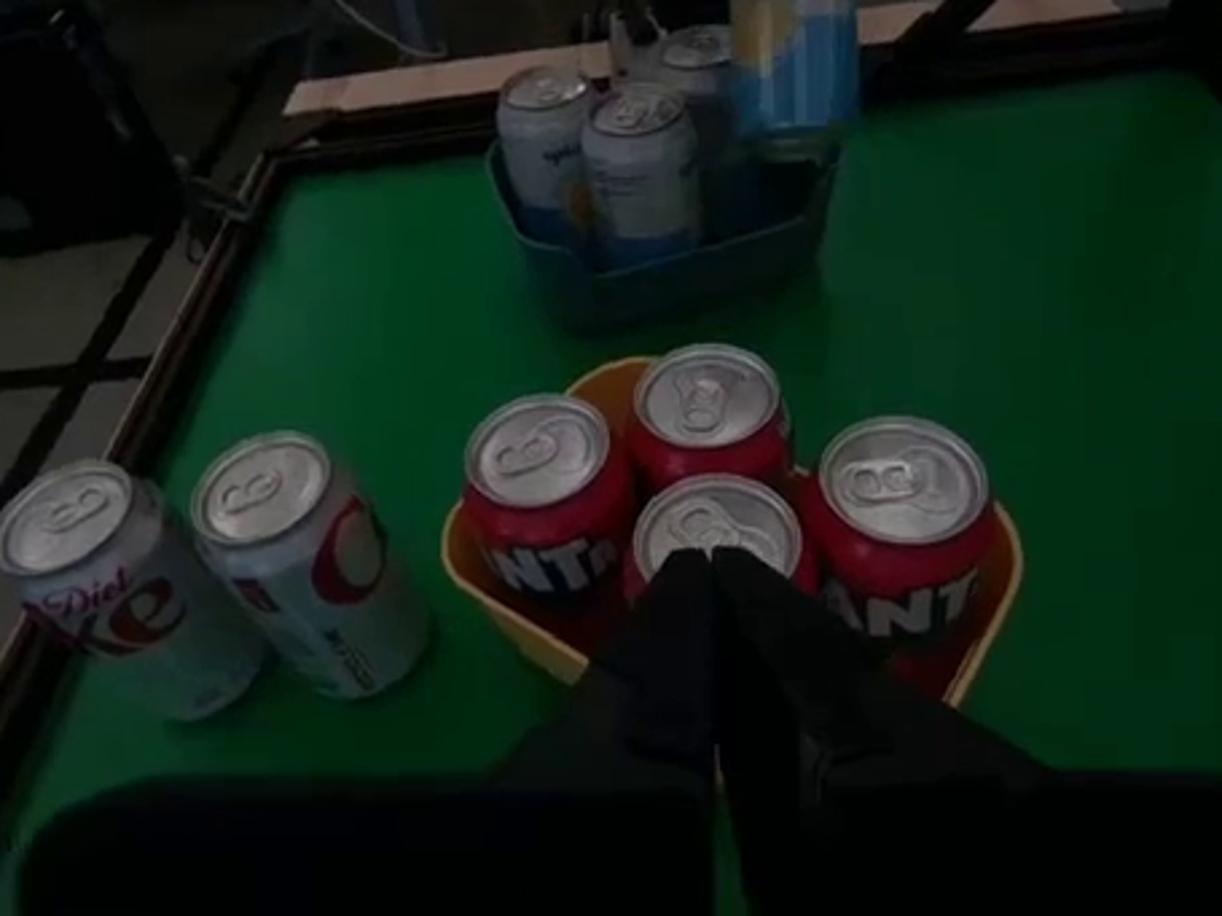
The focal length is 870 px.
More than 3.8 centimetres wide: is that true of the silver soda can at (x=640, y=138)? yes
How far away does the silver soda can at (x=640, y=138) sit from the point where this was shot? roughly 47.0 centimetres
